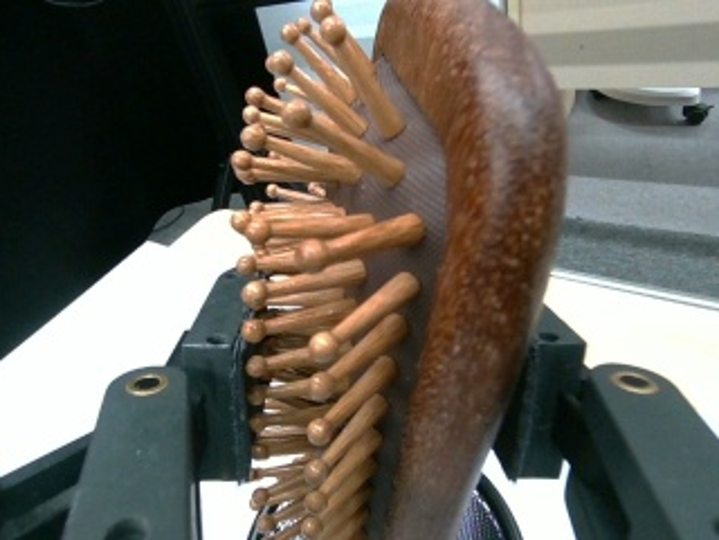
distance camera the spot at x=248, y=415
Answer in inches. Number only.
3.3
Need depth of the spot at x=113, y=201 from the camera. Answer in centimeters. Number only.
131.4
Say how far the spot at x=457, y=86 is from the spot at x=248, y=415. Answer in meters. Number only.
0.061
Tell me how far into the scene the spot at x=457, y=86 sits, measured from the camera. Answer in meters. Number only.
0.064
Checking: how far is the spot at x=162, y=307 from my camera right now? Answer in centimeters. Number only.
42.9
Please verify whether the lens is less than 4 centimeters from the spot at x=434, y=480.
No.
